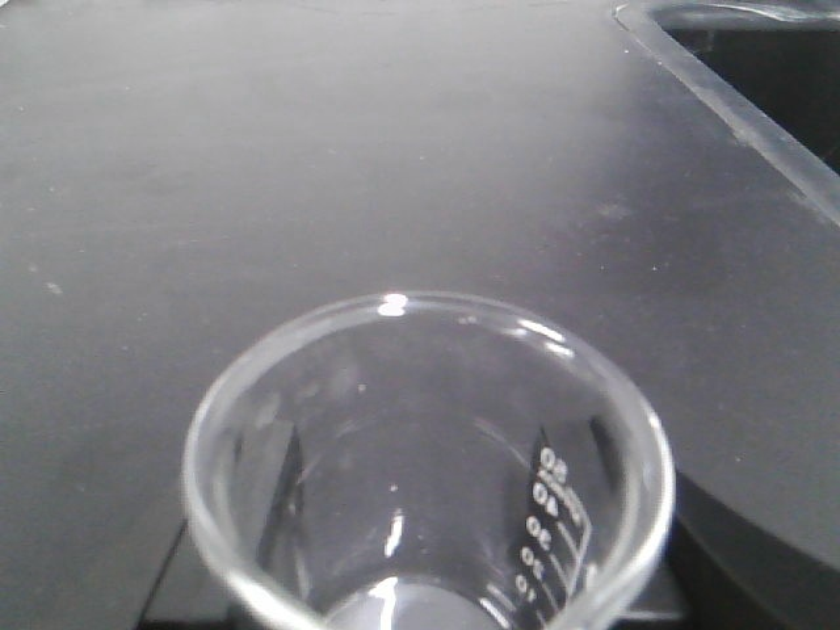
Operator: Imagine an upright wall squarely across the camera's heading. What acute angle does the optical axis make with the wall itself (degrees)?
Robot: 52
